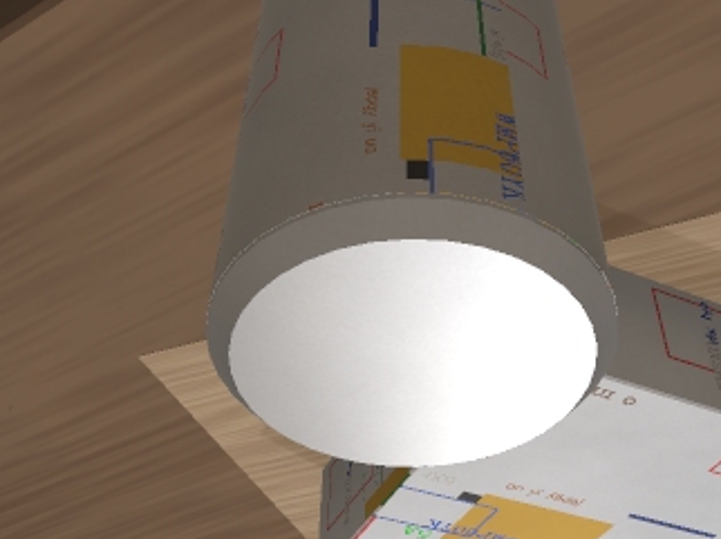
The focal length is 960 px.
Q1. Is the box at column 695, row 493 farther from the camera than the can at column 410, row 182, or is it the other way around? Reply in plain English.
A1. Farther: the box

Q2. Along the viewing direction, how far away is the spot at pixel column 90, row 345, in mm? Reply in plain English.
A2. Roughly 345 millimetres.

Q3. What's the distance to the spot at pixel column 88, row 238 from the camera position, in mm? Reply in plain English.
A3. 307 millimetres from the camera.

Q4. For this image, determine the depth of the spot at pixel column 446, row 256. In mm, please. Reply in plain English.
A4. Roughly 134 millimetres.

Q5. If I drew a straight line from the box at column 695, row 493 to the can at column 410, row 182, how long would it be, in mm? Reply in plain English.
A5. It comes to 228 millimetres.

